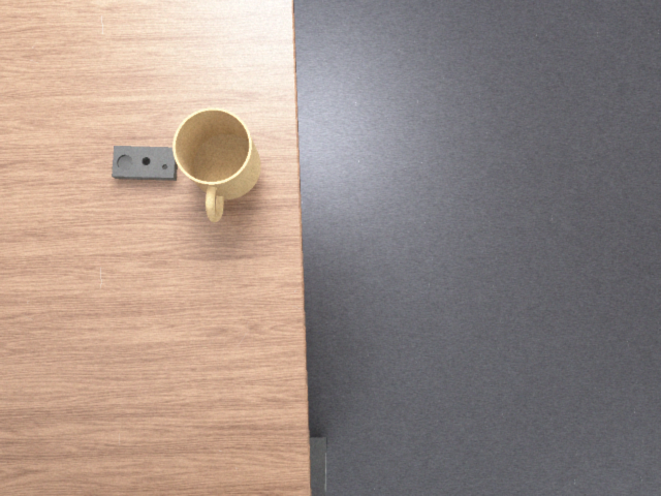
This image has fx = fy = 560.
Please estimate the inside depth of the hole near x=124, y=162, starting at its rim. 0.2 in
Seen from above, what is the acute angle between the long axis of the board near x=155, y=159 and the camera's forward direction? 88 deg
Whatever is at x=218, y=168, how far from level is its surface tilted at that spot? 0 deg
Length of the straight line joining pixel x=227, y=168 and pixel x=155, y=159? 3.6 in
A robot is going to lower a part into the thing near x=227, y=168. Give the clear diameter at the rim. 3.3 in
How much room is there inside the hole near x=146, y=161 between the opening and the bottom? 0.4 in
